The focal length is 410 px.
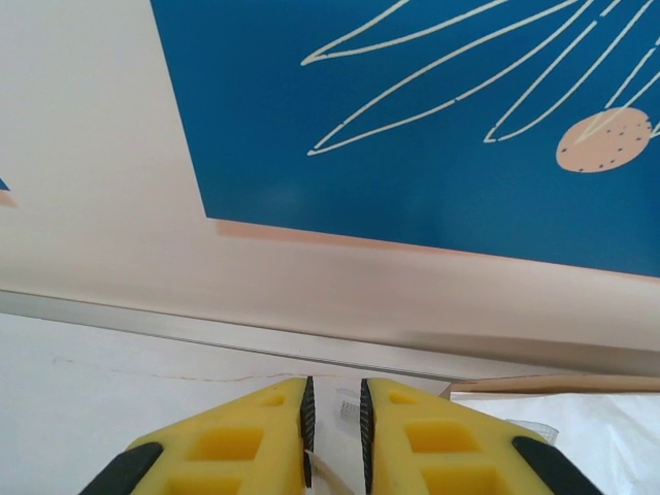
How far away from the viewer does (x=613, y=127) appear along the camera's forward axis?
0.548ft

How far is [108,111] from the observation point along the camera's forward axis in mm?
191

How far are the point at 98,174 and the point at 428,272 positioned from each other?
20.7 cm

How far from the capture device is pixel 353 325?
0.338 meters

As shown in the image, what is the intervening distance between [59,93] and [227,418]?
187mm

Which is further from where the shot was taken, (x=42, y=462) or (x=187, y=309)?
(x=187, y=309)

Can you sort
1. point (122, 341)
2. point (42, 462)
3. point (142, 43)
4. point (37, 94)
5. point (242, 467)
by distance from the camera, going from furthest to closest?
point (122, 341)
point (42, 462)
point (37, 94)
point (142, 43)
point (242, 467)

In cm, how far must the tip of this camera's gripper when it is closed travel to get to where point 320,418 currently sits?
23.1

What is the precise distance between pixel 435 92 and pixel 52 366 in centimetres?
33.5

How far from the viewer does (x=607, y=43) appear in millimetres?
142

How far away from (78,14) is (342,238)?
0.538 feet

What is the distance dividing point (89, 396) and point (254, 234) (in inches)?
7.23

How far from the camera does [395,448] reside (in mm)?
62

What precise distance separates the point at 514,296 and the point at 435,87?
17.2cm

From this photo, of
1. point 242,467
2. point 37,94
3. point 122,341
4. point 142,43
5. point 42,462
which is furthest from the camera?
point 122,341

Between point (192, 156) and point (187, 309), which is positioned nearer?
point (192, 156)

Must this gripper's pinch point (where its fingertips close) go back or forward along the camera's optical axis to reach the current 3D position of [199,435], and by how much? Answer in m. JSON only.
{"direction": "back", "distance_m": 0.027}

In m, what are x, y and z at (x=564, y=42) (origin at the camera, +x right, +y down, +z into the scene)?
(0.083, -0.073, 0.143)

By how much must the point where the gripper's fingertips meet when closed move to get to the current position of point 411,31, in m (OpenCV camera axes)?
(0.028, -0.113, 0.053)

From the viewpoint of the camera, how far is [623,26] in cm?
13.7

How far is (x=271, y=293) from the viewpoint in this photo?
1.023 ft

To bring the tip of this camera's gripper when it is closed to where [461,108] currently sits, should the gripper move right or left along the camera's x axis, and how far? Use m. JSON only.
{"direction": "right", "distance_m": 0.053}

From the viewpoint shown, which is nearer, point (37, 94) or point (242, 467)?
point (242, 467)

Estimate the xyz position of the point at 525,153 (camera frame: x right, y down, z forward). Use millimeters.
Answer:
(88, -42, 182)

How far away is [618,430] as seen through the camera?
0.873 feet

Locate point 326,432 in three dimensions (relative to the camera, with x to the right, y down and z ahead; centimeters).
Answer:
(-0.3, 13.7, 29.9)

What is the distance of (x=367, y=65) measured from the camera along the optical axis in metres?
0.159
